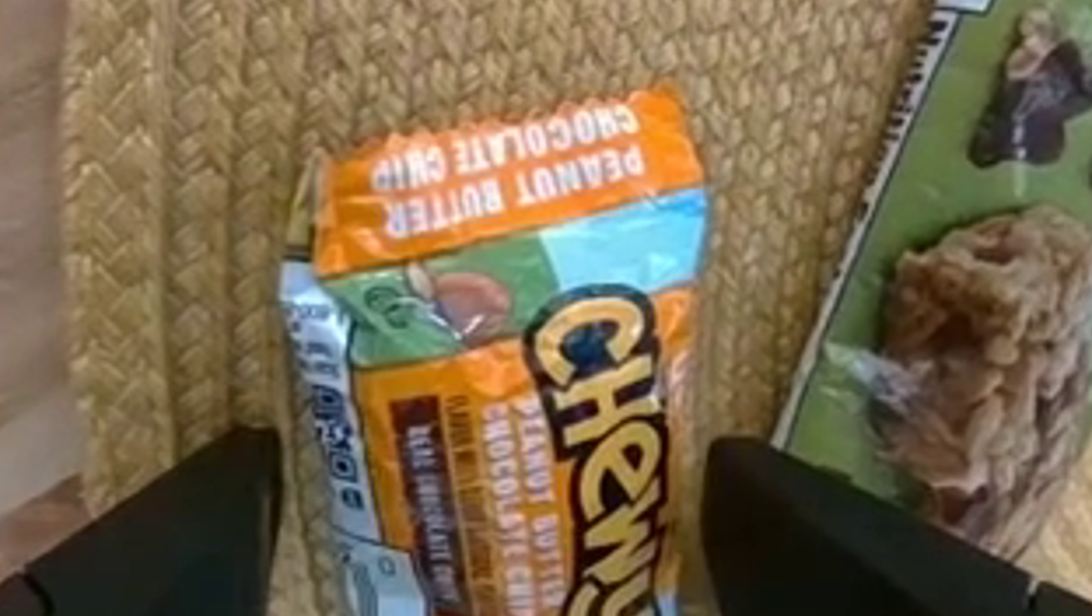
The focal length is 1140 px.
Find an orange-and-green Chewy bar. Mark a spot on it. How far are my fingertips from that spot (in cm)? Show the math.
Where the fingertips would meet: pixel (509, 493), depth ≈ 11.0 cm
Orange-and-green Chewy bar: pixel (530, 575), depth ≈ 10.0 cm
Forward = object depth - fingertip depth = 10.0 - 11.0 = -1.0 cm
Right of the fingertips ≈ 0.1 cm
Down from the fingertips ≈ 0.6 cm
Distance = sqrt(forward^2 + right^2 + down^2) = sqrt((-1.0)^2 + 0.1^2 + 0.6^2) = 1.2 cm
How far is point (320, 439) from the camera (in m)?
0.102
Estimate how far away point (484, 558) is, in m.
0.100
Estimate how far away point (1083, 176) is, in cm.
11.1
